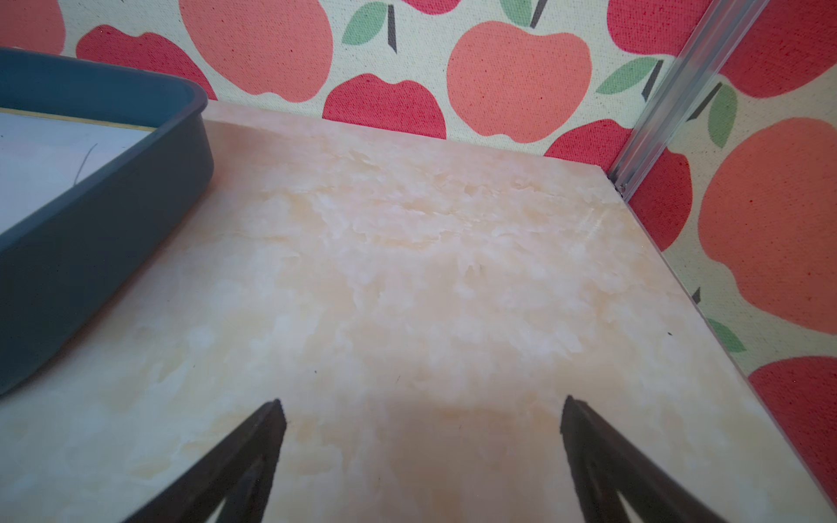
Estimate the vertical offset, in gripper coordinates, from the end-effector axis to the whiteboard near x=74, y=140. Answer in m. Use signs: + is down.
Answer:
-0.060
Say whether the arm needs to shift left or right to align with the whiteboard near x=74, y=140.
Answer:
left
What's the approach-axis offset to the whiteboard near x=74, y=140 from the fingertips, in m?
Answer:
0.187
